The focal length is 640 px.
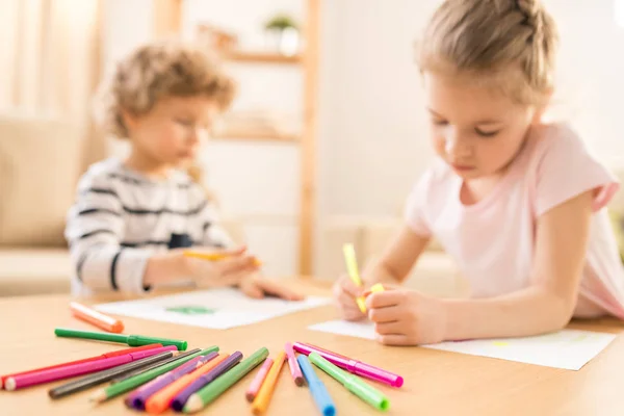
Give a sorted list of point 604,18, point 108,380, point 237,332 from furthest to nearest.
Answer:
point 604,18 > point 237,332 > point 108,380

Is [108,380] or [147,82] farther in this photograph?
[147,82]

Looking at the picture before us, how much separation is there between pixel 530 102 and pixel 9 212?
2.01 meters

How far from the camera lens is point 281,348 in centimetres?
64

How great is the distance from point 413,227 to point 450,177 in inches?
4.2

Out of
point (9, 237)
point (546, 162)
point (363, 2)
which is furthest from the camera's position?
point (363, 2)

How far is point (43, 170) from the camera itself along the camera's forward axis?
2.42 m

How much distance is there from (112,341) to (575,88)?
2.54 feet

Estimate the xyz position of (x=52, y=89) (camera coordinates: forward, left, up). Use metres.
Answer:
(3.12, 1.26, 0.57)

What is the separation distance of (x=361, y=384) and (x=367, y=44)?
3.30m

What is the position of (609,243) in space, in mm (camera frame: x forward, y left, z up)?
(972, -450, -54)

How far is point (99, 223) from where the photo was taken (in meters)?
1.22

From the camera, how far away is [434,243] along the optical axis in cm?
273

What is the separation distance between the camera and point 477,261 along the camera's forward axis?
39.3 inches

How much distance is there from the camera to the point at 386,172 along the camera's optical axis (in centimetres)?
356

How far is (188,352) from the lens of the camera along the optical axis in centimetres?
56

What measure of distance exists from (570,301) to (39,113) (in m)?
2.56

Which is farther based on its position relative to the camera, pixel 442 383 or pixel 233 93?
pixel 233 93

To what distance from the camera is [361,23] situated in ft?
11.8

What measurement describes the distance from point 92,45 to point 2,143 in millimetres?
1040

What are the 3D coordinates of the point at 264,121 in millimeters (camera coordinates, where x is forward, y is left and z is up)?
(3088, 227, 417)

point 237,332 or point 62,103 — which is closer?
point 237,332

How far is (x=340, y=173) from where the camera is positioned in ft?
12.0
